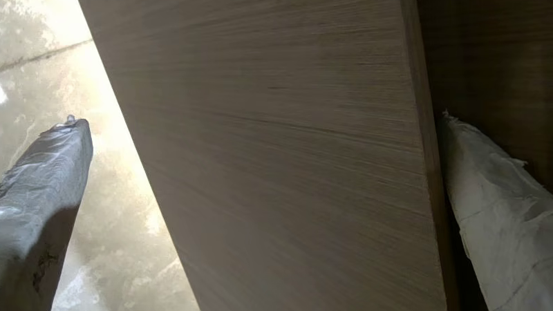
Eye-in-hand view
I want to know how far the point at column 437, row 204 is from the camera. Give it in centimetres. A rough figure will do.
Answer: 11 cm
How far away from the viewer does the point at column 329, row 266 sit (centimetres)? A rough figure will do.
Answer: 17 cm
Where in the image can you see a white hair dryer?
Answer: white hair dryer not visible
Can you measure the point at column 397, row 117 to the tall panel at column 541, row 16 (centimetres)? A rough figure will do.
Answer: 3 cm
